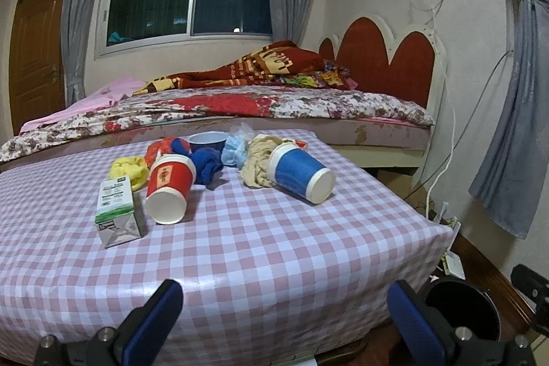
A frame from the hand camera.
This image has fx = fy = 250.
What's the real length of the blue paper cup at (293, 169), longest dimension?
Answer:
About 10.1 centimetres.
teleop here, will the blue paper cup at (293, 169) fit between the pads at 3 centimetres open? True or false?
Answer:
False.
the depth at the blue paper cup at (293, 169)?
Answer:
About 32.8 centimetres.
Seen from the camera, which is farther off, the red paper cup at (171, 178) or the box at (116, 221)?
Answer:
The red paper cup.
